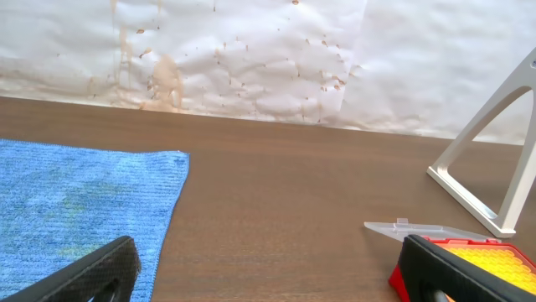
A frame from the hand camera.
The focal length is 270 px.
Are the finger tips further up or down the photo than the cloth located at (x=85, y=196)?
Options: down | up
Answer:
down
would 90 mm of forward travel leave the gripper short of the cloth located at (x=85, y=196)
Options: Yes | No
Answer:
Yes
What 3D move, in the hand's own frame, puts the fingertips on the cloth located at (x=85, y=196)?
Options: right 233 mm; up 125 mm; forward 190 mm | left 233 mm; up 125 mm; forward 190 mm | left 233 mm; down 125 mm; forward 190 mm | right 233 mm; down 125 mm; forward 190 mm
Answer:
left 233 mm; down 125 mm; forward 190 mm
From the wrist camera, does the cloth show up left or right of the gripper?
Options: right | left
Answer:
left
